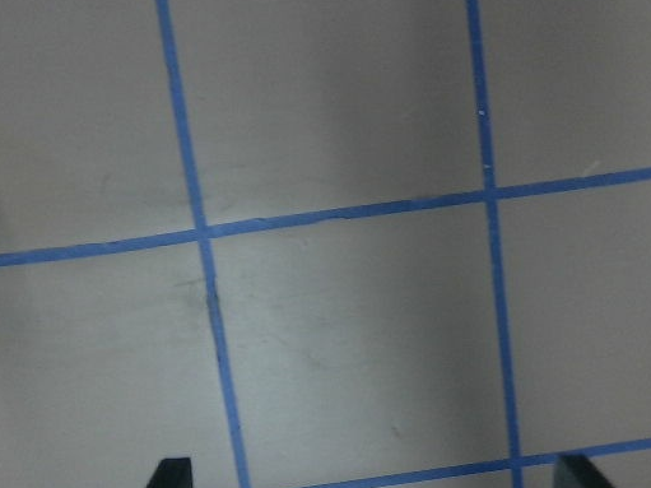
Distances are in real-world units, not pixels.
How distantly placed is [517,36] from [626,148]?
12.9cm

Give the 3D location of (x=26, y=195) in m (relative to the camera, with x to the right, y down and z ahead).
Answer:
(-0.242, -0.039, 0.476)

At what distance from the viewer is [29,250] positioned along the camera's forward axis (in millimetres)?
482

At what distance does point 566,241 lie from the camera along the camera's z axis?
0.496 m

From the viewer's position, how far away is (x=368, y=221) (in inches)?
19.23

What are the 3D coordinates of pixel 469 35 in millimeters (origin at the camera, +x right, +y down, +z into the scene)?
(115, -166, 472)

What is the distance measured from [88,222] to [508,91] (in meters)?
0.357

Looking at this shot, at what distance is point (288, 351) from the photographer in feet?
1.641

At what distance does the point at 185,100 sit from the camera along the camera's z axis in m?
0.471

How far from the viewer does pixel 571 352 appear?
0.508 metres

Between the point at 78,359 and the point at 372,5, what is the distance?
1.237ft

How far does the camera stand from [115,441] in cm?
50.5

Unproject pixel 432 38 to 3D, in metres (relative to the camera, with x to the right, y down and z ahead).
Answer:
(0.085, -0.163, 0.471)

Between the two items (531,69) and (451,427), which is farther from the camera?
(451,427)

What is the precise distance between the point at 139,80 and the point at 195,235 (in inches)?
5.08

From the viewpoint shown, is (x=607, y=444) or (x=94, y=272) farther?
(x=607, y=444)

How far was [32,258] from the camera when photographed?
0.483 metres

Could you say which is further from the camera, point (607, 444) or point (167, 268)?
point (607, 444)

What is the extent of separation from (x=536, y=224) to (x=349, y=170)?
0.164 meters

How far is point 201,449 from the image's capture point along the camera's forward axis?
50.9 centimetres

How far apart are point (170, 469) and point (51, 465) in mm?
443
